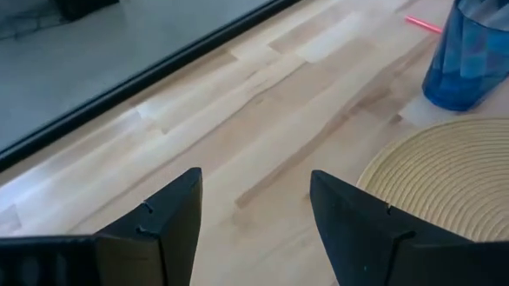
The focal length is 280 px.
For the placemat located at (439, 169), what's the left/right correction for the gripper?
207 mm right
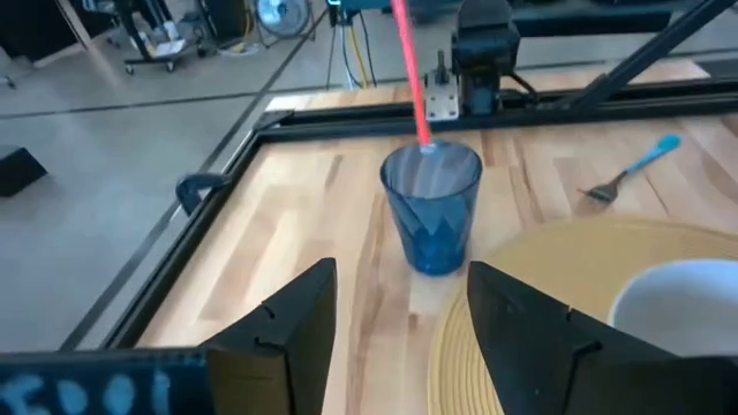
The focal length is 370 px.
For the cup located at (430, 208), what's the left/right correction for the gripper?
38 mm right
